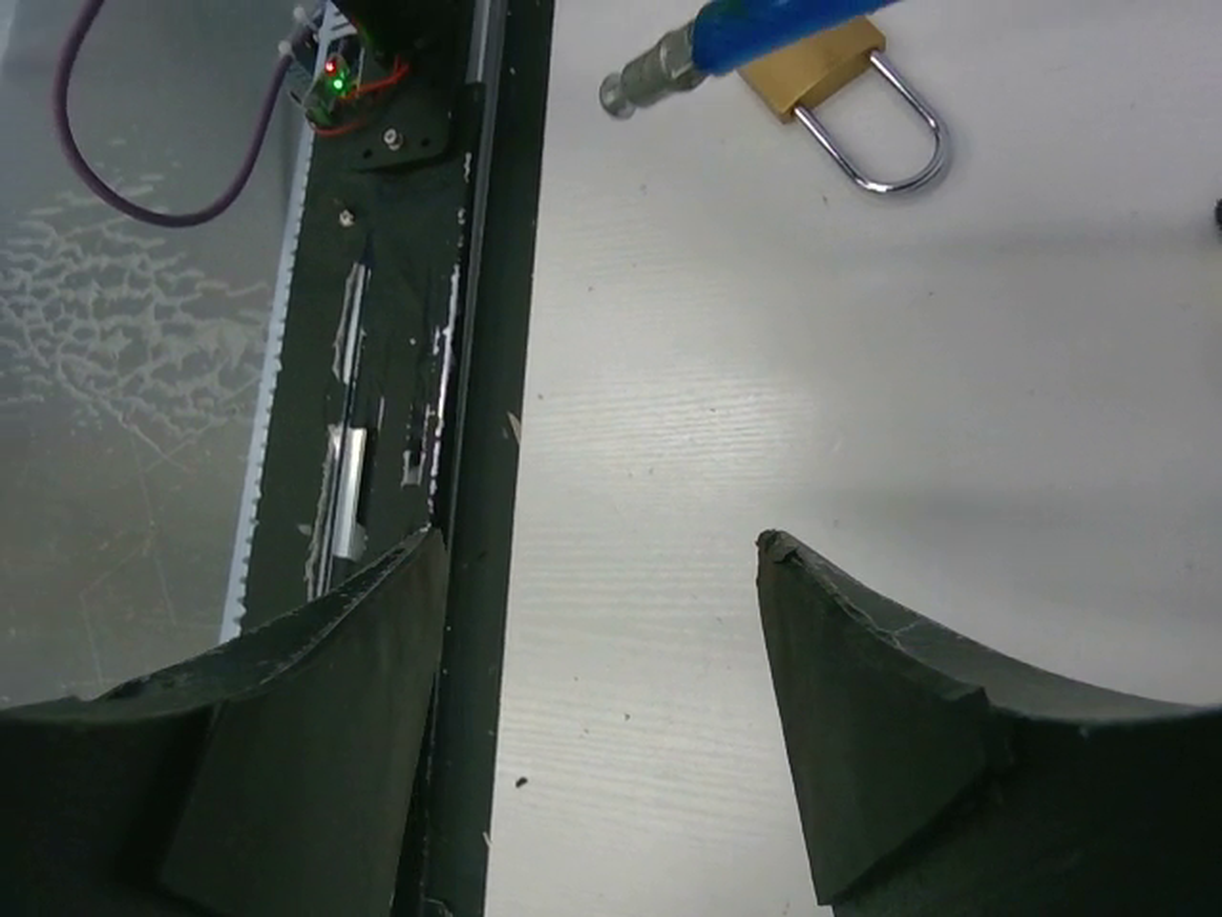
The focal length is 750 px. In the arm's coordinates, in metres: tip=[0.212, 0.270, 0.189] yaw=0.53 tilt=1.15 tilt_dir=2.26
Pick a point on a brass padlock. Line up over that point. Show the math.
Brass padlock: at (808, 71)
Where the gripper would land: (744, 596)
Gap right in the image ≈ 0.043 m
Gap up in the image ≈ 0.237 m
Image right, in the arm's axes = (cos(yaw), sin(yaw)) = (cos(0.53), sin(0.53)) = (0.863, 0.506)
Image up, in the arm's axes = (-sin(yaw), cos(yaw)) = (-0.506, 0.863)
Move = gap right × image right + gap up × image up = 0.043 × (0.863, 0.506) + 0.237 × (-0.506, 0.863) = (-0.083, 0.226) m
Goal = tip + move = (0.212, 0.270) + (-0.083, 0.226) = (0.129, 0.496) m
Length of the move = √((-0.083)² + 0.226²) = 0.241 m
Already lined up (within 0.02 m)? 0.241 ≥ 0.02, so no
